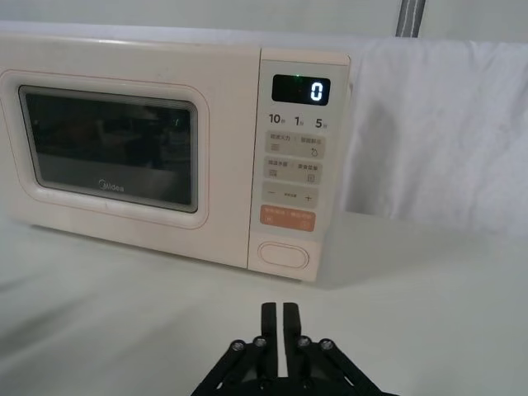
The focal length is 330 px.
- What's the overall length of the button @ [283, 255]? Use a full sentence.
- The physical length of the button @ [283, 255] comes to roughly 0.057 metres.
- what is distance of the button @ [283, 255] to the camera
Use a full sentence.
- Seen from the camera, the button @ [283, 255] lies at a depth of 0.366 metres.
